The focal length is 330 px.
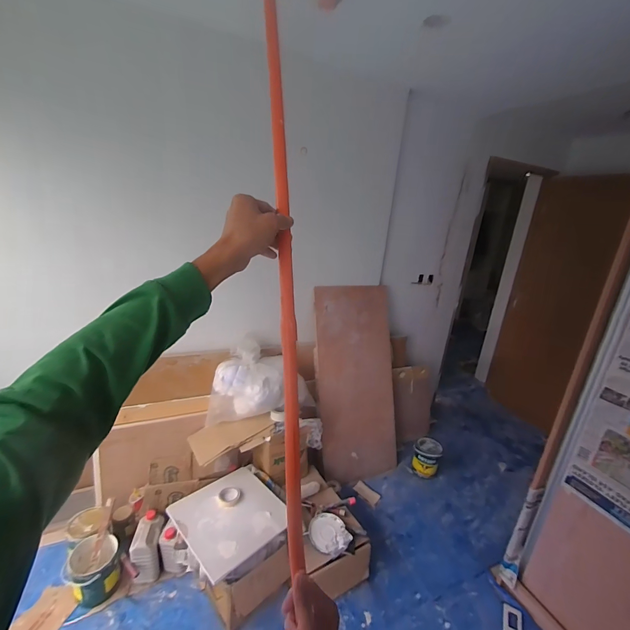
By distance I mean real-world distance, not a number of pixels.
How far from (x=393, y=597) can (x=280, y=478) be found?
722 mm

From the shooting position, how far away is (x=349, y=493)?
1.941 metres

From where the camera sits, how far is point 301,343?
2.134 metres

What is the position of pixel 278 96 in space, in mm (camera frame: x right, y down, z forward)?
(-58, -344, 522)

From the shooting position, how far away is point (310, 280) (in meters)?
2.175

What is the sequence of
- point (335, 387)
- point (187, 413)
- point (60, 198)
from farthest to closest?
point (335, 387), point (187, 413), point (60, 198)

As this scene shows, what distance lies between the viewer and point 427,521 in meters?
1.836

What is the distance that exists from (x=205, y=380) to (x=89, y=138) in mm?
1268

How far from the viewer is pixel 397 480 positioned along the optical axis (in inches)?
82.81

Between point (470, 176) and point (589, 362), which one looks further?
point (470, 176)

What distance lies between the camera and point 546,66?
1.890 meters

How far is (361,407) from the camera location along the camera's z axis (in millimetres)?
2190

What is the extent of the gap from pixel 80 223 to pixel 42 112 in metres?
0.458

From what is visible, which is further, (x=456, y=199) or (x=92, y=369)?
(x=456, y=199)

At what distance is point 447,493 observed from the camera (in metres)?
2.032

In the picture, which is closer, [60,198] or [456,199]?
[60,198]

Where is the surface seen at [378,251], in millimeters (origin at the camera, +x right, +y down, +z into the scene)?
(419, -422, 2200)

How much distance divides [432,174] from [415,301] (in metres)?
0.930

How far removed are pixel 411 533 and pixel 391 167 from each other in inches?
81.40

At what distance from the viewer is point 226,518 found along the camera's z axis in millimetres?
1421

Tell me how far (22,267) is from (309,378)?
1.563m

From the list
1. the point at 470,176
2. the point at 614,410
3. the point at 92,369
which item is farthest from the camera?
the point at 470,176

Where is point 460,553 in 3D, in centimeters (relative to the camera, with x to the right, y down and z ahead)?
(74.2, 122.3, 169.6)
